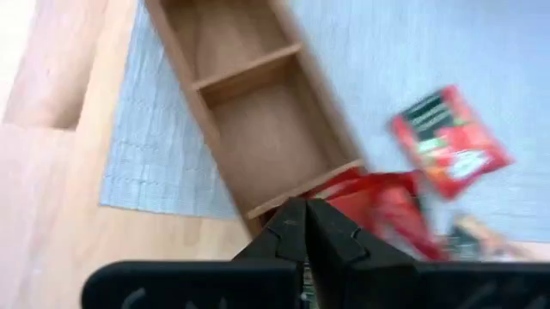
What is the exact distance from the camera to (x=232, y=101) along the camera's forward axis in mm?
197

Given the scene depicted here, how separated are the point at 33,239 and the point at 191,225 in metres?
0.099

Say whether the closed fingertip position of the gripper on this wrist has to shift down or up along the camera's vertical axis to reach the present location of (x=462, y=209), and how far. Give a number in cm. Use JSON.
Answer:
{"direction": "down", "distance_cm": 2.2}

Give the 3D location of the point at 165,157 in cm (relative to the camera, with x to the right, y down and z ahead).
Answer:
(-7.8, 0.1, 19.3)

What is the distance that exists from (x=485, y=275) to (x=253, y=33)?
0.674ft

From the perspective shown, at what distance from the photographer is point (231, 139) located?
196mm

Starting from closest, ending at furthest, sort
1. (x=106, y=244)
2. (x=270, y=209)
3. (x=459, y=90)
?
(x=270, y=209), (x=106, y=244), (x=459, y=90)

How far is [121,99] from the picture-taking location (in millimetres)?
195

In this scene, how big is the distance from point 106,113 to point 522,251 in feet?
1.060

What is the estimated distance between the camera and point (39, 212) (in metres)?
0.179

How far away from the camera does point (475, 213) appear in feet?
0.694

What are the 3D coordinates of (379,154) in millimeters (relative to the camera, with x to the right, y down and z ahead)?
(77, 0, 210)

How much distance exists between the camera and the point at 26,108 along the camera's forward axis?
188 mm

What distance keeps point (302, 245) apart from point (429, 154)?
18.3 centimetres

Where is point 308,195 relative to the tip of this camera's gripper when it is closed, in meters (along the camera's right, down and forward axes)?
(0.007, 0.004, 0.048)

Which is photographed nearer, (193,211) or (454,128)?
(193,211)

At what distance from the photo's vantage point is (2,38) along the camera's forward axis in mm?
193

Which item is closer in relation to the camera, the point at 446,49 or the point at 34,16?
the point at 34,16

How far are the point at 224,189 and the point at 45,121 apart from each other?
0.428 ft

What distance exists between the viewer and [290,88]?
0.658 feet

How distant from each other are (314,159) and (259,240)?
135 mm

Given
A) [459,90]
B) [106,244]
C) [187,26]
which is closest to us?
[106,244]

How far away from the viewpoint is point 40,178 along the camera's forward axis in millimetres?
182

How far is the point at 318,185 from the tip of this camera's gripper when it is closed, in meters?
0.051

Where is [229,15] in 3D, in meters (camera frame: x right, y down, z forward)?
(-0.036, -0.103, 0.205)

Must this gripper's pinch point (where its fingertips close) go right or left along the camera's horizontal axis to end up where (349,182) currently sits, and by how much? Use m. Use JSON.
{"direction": "right", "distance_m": 0.030}

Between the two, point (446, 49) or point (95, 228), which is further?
point (446, 49)
